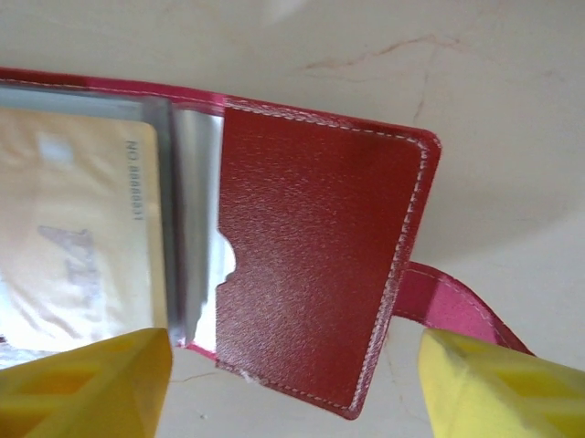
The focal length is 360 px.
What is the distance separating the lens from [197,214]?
0.385ft

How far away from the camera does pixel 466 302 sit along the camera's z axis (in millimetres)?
126

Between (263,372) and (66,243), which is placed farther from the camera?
(263,372)

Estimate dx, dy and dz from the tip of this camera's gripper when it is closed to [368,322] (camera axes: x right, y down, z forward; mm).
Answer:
(24, 0, 21)

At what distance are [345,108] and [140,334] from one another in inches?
3.31

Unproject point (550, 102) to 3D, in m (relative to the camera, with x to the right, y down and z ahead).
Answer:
(0.080, -0.036, 0.109)

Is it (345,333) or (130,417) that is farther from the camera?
(345,333)

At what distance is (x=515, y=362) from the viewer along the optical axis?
7.1 centimetres

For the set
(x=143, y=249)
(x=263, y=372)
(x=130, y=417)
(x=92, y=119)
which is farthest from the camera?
(x=263, y=372)

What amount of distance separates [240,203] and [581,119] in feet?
0.360

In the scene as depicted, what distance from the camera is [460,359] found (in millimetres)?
73

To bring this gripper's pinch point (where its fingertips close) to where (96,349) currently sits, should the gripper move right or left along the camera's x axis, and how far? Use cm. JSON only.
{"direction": "left", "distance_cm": 4.4}

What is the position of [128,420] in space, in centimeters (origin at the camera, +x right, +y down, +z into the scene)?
(-3.3, 4.1, 7.2)

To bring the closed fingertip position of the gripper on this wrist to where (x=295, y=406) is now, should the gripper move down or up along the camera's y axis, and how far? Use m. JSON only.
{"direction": "down", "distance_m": 0.057}

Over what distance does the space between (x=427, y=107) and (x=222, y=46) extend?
6.3cm

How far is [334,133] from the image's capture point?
0.094m

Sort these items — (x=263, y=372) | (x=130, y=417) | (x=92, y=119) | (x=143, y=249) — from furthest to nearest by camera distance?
(x=263, y=372) > (x=143, y=249) > (x=92, y=119) > (x=130, y=417)

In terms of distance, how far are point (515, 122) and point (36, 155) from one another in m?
0.144

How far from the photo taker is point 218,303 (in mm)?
132

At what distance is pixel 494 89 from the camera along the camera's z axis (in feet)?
0.351

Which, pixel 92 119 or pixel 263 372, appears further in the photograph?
pixel 263 372

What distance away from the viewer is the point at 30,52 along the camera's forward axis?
0.101 m

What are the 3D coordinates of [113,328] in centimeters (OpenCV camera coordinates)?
(-6.5, 4.0, 13.1)

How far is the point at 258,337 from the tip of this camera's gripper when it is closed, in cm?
4.3

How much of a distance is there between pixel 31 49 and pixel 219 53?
0.174 ft

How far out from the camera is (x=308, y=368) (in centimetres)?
13.2

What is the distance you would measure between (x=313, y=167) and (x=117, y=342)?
6.5cm
